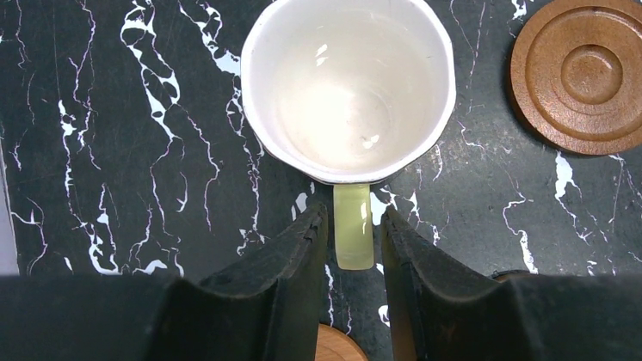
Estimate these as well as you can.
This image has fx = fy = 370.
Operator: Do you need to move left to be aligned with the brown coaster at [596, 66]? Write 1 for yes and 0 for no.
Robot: 0
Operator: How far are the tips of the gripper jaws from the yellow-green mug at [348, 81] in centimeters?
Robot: 7
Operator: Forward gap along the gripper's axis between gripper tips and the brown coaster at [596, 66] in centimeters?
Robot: 13
